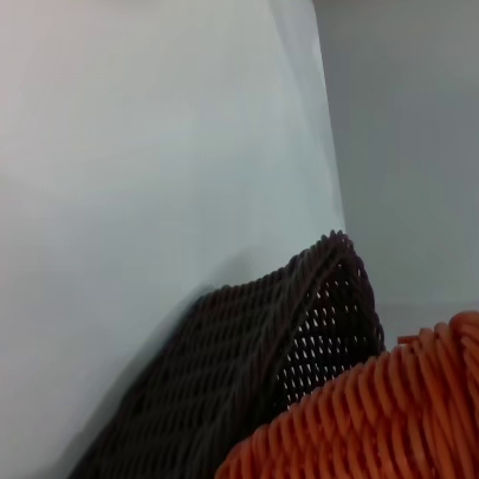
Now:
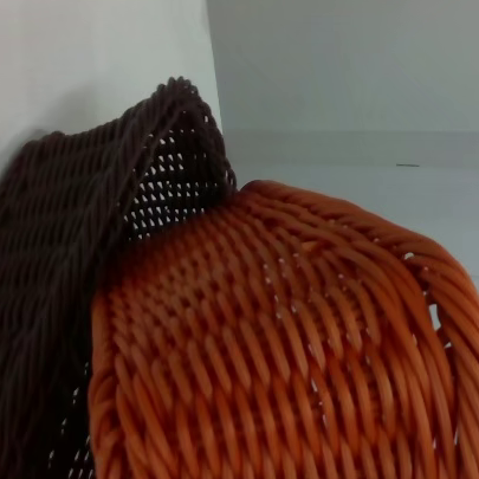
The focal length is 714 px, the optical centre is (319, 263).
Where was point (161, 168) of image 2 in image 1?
[315, 322]
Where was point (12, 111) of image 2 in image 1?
[188, 270]
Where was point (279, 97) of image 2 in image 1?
[404, 274]
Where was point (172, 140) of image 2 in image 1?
[327, 293]
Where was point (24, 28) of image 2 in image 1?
[201, 199]
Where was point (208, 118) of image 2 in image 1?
[361, 272]
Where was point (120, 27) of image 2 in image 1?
[275, 201]
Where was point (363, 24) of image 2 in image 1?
out of view
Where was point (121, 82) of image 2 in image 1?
[275, 248]
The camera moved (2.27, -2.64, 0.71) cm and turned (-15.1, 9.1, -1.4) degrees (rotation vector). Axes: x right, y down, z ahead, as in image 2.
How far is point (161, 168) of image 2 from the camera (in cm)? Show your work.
Match in image 1: (315, 322)
Lens distortion: small
Without the rotation = (315, 322) rotated by (15.1, -9.1, 1.4) degrees = (200, 130)
Parallax in x = 200 - 161 = 39 px
Pixels from centre = 200 - 319 = -119 px
Depth = (focal length * move right - pixels from centre * move ahead) / parallax = (714 * 2.27 - (-119) * 0.71) / 39 = (1620.78 - (-84.49)) / 39 = 1705.27 / 39 = 43.7 cm
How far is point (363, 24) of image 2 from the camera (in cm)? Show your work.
Match in image 1: out of view, so can't triangulate
Estimated depth: about 108.6 cm
